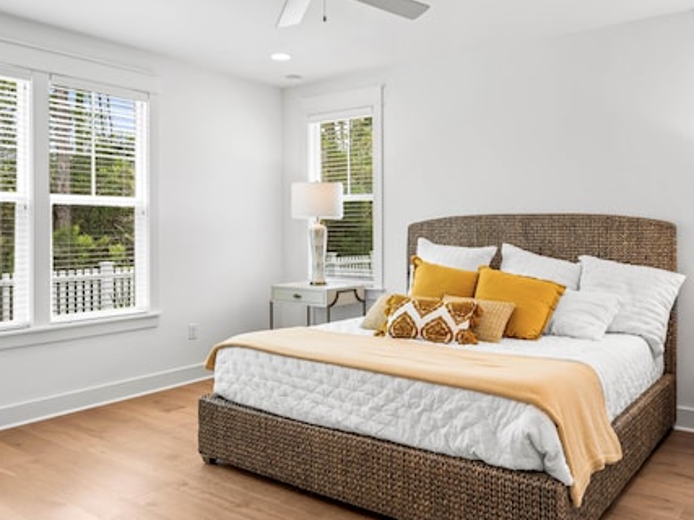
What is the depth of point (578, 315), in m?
3.389
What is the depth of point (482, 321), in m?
3.287
